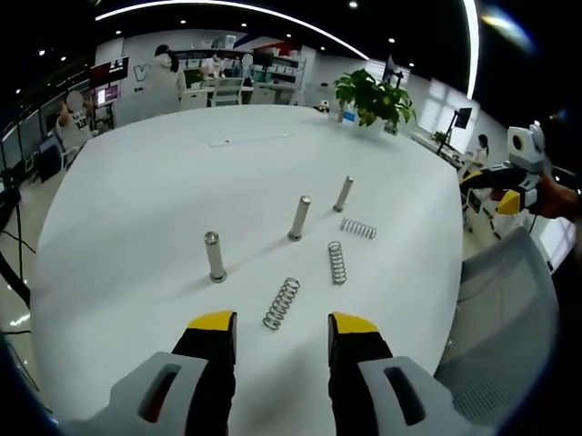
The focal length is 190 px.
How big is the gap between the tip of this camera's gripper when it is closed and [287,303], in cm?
5.7

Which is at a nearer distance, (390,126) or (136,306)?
(136,306)

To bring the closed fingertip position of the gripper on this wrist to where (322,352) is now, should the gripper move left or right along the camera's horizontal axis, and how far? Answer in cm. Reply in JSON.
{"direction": "right", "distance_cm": 2.8}

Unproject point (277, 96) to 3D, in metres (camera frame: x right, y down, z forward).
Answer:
(-0.083, -1.281, 1.590)

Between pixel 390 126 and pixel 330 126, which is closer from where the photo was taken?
pixel 330 126

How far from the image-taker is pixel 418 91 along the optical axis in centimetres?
332.1

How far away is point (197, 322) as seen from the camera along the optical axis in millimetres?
82

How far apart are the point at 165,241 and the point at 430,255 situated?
0.39 m

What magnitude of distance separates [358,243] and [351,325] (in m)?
0.17

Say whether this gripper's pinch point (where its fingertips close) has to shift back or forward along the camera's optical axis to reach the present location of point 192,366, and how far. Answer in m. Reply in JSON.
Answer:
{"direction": "back", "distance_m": 0.067}

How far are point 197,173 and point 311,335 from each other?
12.12 inches

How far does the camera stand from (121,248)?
171 mm

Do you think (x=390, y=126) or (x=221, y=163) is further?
(x=390, y=126)

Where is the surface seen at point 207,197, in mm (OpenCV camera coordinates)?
(-116, -42, 266)

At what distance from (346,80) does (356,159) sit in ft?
1.57

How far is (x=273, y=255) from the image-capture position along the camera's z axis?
0.21 metres

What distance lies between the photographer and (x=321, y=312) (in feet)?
0.55

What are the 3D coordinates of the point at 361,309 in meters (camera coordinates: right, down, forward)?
(0.078, 0.087, 0.176)

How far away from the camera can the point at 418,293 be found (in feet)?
0.64

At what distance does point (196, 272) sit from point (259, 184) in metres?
0.18

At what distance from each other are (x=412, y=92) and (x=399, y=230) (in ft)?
19.43

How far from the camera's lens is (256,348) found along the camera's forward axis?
0.14 metres

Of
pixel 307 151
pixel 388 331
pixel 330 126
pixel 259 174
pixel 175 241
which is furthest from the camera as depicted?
pixel 330 126

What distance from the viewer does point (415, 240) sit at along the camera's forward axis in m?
0.28

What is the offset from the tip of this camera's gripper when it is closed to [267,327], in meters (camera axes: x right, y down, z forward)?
(-0.020, 0.030, 0.035)

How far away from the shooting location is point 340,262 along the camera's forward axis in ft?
0.70

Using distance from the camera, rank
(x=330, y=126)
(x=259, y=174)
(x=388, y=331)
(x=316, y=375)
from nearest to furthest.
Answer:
(x=316, y=375) < (x=388, y=331) < (x=259, y=174) < (x=330, y=126)
